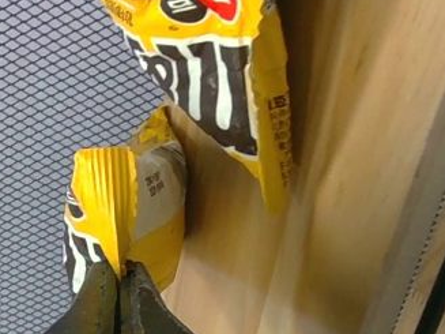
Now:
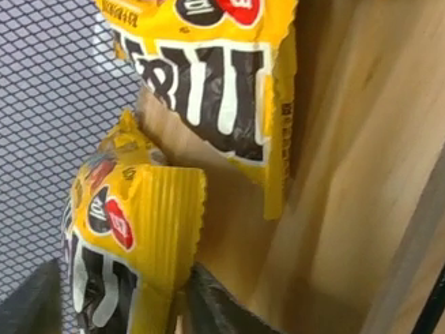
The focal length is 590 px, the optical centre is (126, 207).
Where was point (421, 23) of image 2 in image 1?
[402, 7]
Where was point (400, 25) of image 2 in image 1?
[384, 8]
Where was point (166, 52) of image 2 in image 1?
[162, 49]
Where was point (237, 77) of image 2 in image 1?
[228, 72]
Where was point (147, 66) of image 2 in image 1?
[149, 62]
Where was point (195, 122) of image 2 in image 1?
[197, 116]
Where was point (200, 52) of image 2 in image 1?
[193, 48]
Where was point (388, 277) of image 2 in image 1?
[383, 274]
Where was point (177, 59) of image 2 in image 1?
[174, 55]
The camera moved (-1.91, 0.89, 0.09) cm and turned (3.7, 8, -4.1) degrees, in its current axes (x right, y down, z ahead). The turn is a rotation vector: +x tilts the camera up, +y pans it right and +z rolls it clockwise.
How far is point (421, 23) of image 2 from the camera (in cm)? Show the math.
Same point in image 1: (402, 7)
Lens distortion: small
With the camera's turn undone = (402, 7) rotated by (-3.7, -8, 4.1) degrees = (314, 74)
Disparity in x = 314 - 421 = -107 px
Pixels from centre = 314 - 126 = 188 px
Depth = (focal length * move right - pixels from centre * move ahead) / disparity = (590 * (-1.91) - 188 * 0.09) / (-107) = (-1126.9 - 16.92) / (-107) = -1143.82 / (-107) = 10.7 cm
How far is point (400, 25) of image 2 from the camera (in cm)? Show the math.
Same point in image 1: (384, 8)
Lens distortion: small
With the camera's turn undone = (384, 8) rotated by (-3.7, -8, 4.1) degrees = (298, 73)
Disparity in x = 298 - 400 = -102 px
Pixels from centre = 298 - 126 = 172 px
Depth = (focal length * move right - pixels from centre * move ahead) / disparity = (590 * (-1.91) - 172 * 0.09) / (-102) = (-1126.9 - 15.48) / (-102) = -1142.38 / (-102) = 11.2 cm
